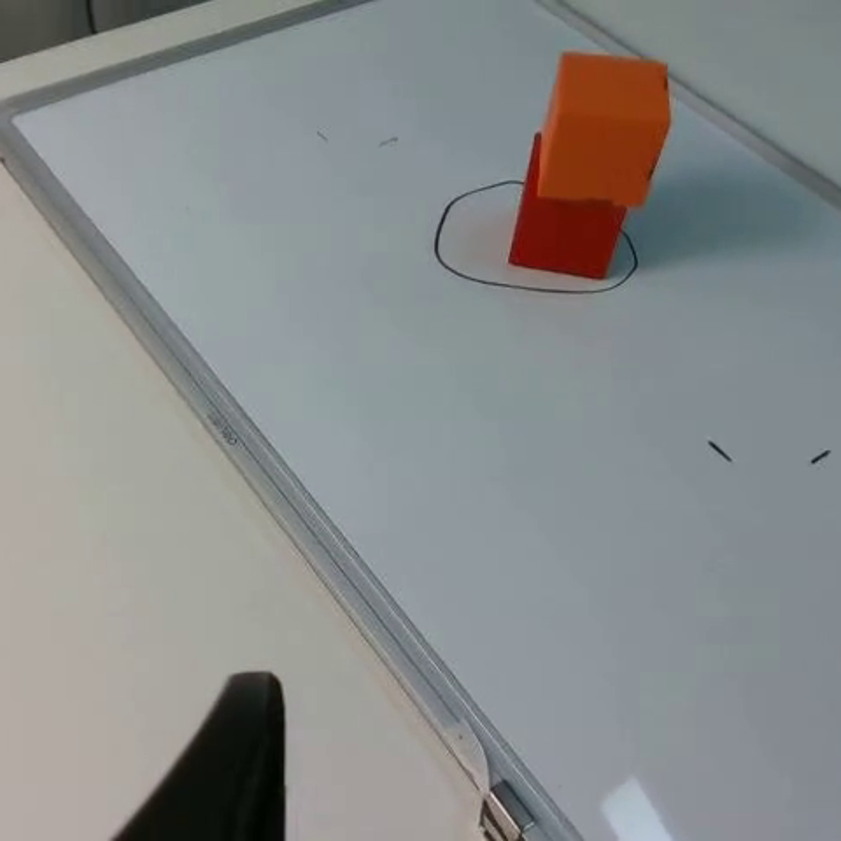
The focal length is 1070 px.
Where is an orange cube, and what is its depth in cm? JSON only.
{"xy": [608, 106], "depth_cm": 49.0}
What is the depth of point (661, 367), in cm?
53.0
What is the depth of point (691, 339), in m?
0.544
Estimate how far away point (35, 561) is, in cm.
45.4
